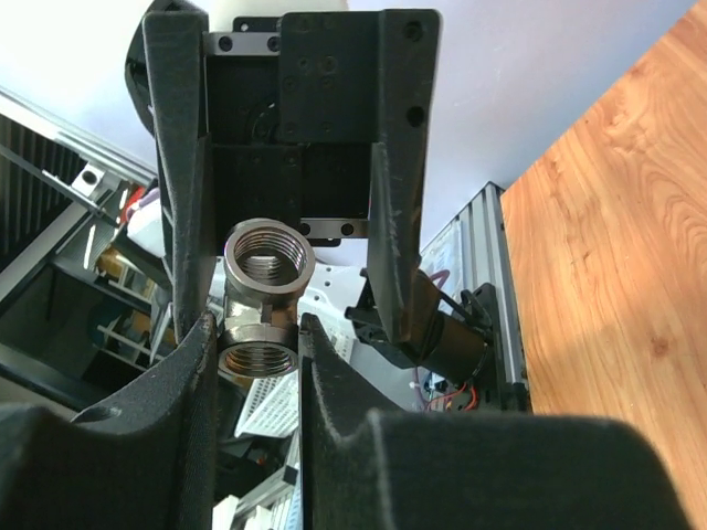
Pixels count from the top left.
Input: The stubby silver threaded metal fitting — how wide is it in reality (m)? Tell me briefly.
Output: It's about 0.021 m across.
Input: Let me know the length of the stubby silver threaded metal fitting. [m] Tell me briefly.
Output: About 0.046 m, I think.
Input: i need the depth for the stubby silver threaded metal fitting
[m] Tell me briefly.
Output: Roughly 0.143 m.
